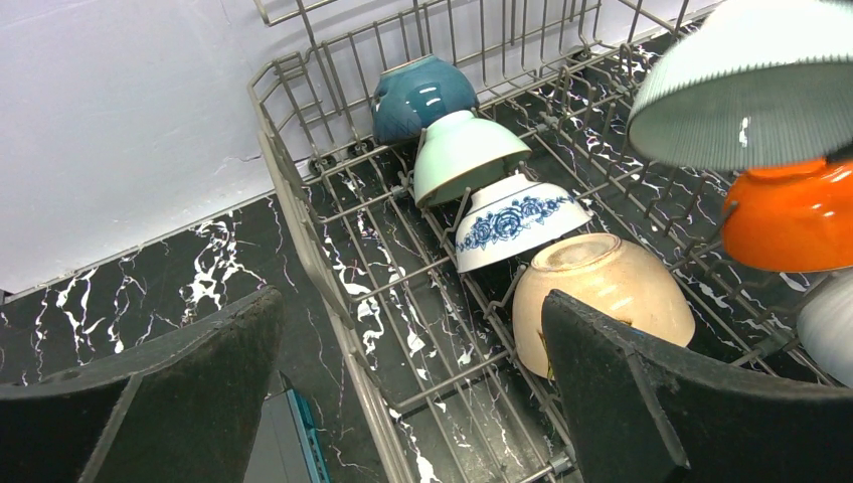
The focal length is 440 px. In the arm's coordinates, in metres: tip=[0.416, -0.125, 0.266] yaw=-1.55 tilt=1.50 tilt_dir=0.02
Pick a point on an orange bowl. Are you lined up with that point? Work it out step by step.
Orange bowl: at (789, 223)
Going straight down, the gripper lands at: (446, 446)
Gap right in the image ~ 0.234 m
Gap up in the image ~ 0.101 m
Image right, in the arm's axes = (cos(yaw), sin(yaw)) = (cos(-1.55), sin(-1.55)) = (0.021, -1.000)
Image up, in the arm's axes = (-sin(yaw), cos(yaw)) = (1.000, 0.021)
Move = gap right * image right + gap up * image up = 0.234 * (0.021, -1.000) + 0.101 * (1.000, 0.021) = (0.106, -0.232) m
New position = tip + move = (0.416, -0.125) + (0.106, -0.232) = (0.522, -0.357) m
Length of the move = sqrt(0.106**2 + (-0.232)**2) = 0.255 m
Lined up (within 0.02 m)? 0.255 >= 0.02, so no
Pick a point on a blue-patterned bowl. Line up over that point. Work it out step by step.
Blue-patterned bowl: at (424, 90)
Going straight down, the gripper lands at: (446, 446)
Gap right in the image ~ -0.005 m
Gap up in the image ~ 0.311 m
Image right, in the arm's axes = (cos(yaw), sin(yaw)) = (cos(-1.55), sin(-1.55)) = (0.021, -1.000)
Image up, in the arm's axes = (-sin(yaw), cos(yaw)) = (1.000, 0.021)
Move = gap right * image right + gap up * image up = -0.005 * (0.021, -1.000) + 0.311 * (1.000, 0.021) = (0.311, 0.012) m
New position = tip + move = (0.416, -0.125) + (0.311, 0.012) = (0.727, -0.113) m
Length of the move = sqrt(0.311**2 + 0.012**2) = 0.311 m
Lined up before moving (within 0.02 m)? 0.311 >= 0.02, so no
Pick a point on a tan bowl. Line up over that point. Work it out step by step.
Tan bowl: at (593, 266)
Going straight down, the gripper lands at: (446, 446)
Gap right in the image ~ 0.098 m
Gap up in the image ~ 0.070 m
Image right, in the arm's axes = (cos(yaw), sin(yaw)) = (cos(-1.55), sin(-1.55)) = (0.021, -1.000)
Image up, in the arm's axes = (-sin(yaw), cos(yaw)) = (1.000, 0.021)
Move = gap right * image right + gap up * image up = 0.098 * (0.021, -1.000) + 0.070 * (1.000, 0.021) = (0.072, -0.097) m
New position = tip + move = (0.416, -0.125) + (0.072, -0.097) = (0.488, -0.222) m
Length of the move = sqrt(0.072**2 + (-0.097)**2) = 0.121 m
Lined up before moving (within 0.02 m)? 0.121 >= 0.02, so no
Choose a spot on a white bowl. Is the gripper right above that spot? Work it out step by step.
White bowl: at (522, 213)
Going straight down, the gripper lands at: (446, 446)
Gap right in the image ~ 0.067 m
Gap up in the image ~ 0.134 m
Image right, in the arm's axes = (cos(yaw), sin(yaw)) = (cos(-1.55), sin(-1.55)) = (0.021, -1.000)
Image up, in the arm's axes = (-sin(yaw), cos(yaw)) = (1.000, 0.021)
Move = gap right * image right + gap up * image up = 0.067 * (0.021, -1.000) + 0.134 * (1.000, 0.021) = (0.135, -0.064) m
New position = tip + move = (0.416, -0.125) + (0.135, -0.064) = (0.551, -0.189) m
Length of the move = sqrt(0.135**2 + (-0.064)**2) = 0.149 m
Lined up (within 0.02 m)? 0.149 >= 0.02, so no
